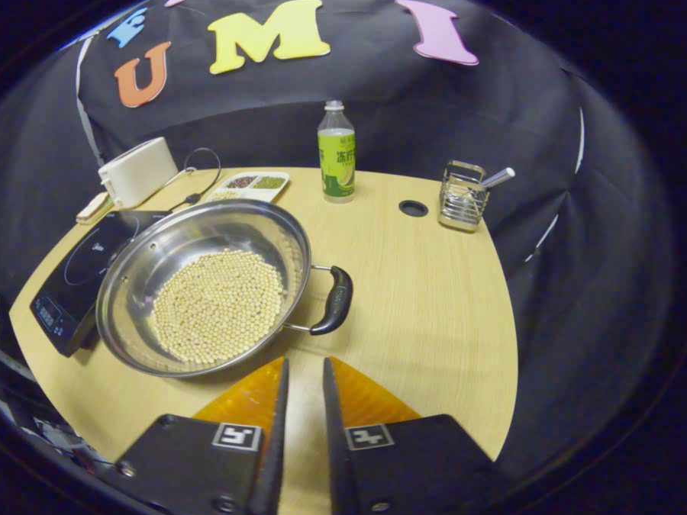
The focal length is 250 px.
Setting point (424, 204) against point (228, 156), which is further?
point (228, 156)

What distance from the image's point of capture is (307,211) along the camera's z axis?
0.434 meters

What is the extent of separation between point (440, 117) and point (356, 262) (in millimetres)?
510

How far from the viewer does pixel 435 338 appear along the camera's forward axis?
25.2 cm

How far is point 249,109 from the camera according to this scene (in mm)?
536

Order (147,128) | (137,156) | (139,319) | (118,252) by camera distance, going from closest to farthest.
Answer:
(139,319) < (118,252) < (137,156) < (147,128)

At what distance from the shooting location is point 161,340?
216mm

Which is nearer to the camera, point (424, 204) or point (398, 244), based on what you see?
point (398, 244)

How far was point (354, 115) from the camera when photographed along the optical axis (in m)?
0.539

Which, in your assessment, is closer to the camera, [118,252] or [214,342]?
[214,342]

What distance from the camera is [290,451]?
0.508 feet

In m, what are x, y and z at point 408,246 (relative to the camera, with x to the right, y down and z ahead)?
(0.101, -0.020, 0.366)

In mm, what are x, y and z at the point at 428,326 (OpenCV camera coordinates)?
(102, 89, 264)

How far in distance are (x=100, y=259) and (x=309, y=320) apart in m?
0.384

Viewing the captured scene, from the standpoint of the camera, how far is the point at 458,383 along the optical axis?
8.24 inches

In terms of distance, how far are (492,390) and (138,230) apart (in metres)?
0.589

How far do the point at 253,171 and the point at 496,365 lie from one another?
67.6cm

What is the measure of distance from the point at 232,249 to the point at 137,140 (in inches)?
32.01

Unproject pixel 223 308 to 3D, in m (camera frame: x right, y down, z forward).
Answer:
(-0.143, 0.070, 0.261)

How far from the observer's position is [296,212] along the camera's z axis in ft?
1.419

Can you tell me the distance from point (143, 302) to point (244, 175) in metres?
0.413

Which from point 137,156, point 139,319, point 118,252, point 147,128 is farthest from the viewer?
point 147,128

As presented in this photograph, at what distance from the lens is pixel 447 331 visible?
0.846 feet
